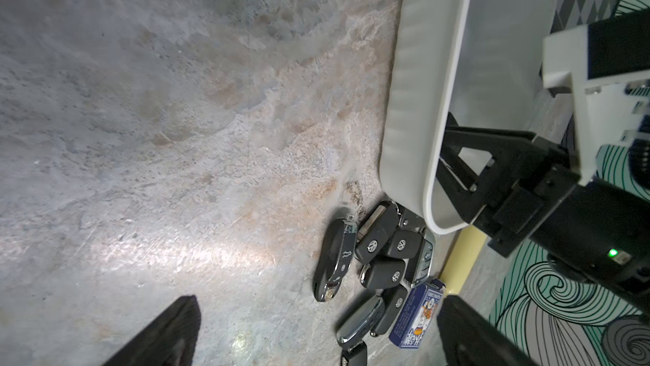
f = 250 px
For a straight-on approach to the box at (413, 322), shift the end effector 0.134 meters to the right and 0.250 meters down.
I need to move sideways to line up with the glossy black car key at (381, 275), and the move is 0.071 meters to the right.
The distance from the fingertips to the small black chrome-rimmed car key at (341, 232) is 0.129 meters.
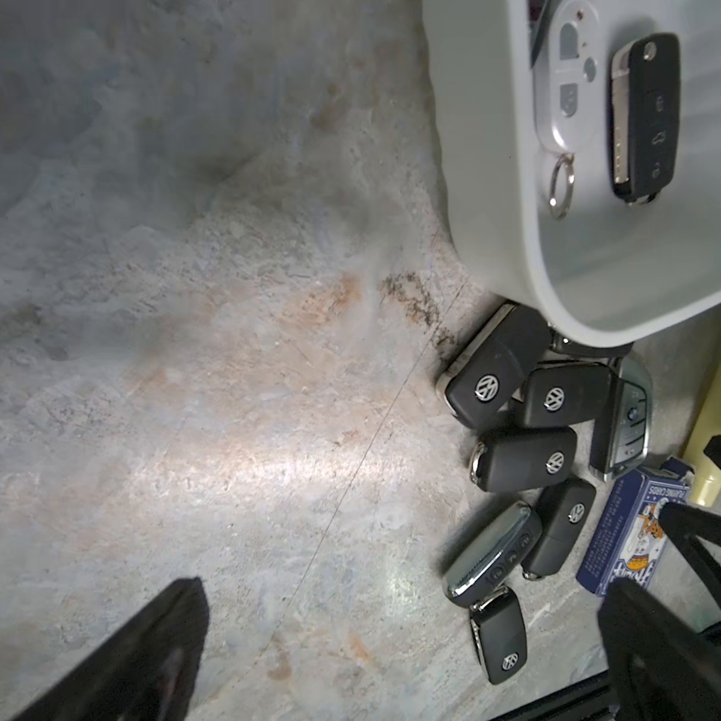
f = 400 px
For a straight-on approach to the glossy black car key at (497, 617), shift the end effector 0.060 meters to the right and 0.153 meters down.
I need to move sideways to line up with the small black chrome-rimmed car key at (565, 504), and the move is 0.100 meters to the right.
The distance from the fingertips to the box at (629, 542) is 0.255 meters.
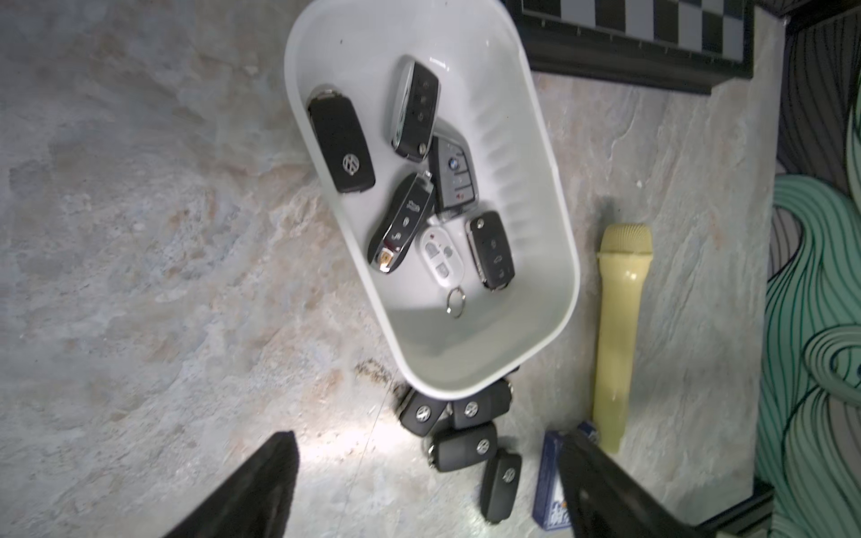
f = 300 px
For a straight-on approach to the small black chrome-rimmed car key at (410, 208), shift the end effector 0.011 meters to the left and 0.025 meters up.
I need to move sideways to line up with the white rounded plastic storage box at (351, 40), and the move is 0.048 meters to the left.
